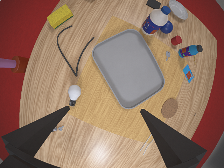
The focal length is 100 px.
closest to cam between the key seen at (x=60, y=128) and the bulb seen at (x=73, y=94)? bulb
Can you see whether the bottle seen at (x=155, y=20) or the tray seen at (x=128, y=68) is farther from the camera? tray
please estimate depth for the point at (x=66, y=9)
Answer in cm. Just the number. 31.5
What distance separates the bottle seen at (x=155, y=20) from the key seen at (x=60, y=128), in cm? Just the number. 58.0
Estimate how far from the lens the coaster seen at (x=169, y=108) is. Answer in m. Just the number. 0.411
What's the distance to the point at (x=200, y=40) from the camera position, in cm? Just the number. 40.3
